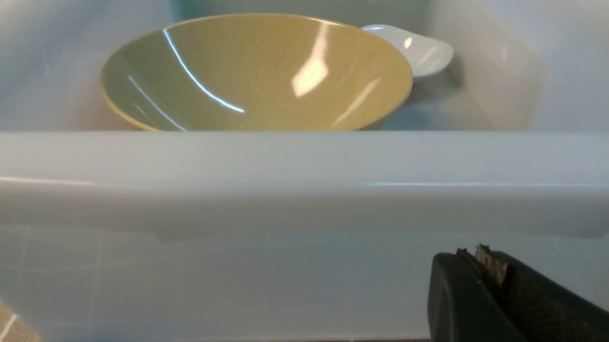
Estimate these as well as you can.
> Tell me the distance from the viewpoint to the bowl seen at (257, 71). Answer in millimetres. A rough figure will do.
404 mm
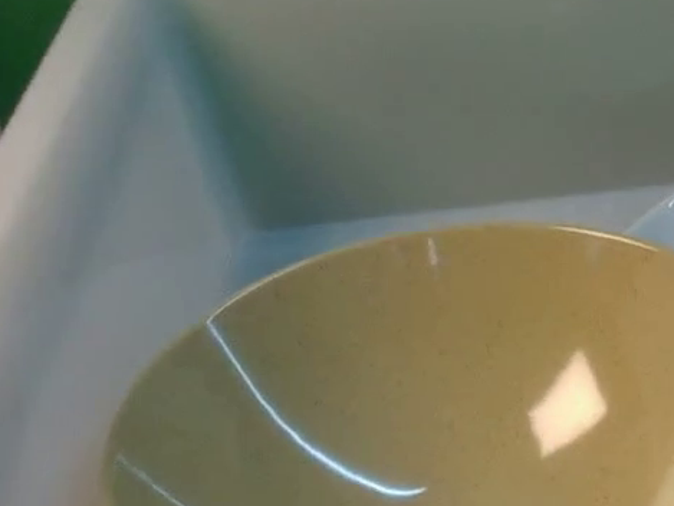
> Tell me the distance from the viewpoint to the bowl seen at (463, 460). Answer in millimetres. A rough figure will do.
482 mm
